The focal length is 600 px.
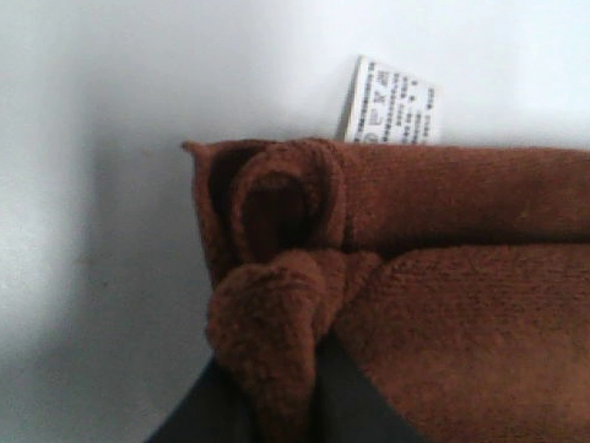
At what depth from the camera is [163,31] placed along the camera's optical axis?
0.470 ft

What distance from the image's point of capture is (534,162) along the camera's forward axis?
151 mm

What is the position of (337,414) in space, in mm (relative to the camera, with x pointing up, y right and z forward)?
(-26, 6, 84)

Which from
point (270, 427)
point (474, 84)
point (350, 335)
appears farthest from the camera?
point (474, 84)

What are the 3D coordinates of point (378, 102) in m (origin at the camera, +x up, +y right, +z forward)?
(0.031, 0.022, 0.160)

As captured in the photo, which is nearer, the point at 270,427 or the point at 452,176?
the point at 270,427

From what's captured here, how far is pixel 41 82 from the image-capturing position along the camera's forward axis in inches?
5.31

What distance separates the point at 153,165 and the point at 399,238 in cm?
6.0

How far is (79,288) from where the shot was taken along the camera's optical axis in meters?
0.140

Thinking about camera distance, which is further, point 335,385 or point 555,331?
point 555,331

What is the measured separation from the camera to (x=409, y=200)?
141 millimetres

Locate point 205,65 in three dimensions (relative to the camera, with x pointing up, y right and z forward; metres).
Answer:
(0.038, -0.022, 0.147)

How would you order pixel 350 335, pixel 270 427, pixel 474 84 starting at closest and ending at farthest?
1. pixel 270 427
2. pixel 350 335
3. pixel 474 84

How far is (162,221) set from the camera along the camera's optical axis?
5.72 inches

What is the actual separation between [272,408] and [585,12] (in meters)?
0.158

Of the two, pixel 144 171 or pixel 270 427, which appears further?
pixel 144 171

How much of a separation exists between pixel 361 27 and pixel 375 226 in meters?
0.057

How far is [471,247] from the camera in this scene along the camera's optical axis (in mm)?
144

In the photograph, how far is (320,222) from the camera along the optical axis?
0.131 m

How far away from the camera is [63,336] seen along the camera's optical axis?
0.139 m

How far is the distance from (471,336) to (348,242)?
3.4 cm

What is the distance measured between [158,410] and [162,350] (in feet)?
0.047

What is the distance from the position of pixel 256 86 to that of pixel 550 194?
7.7cm
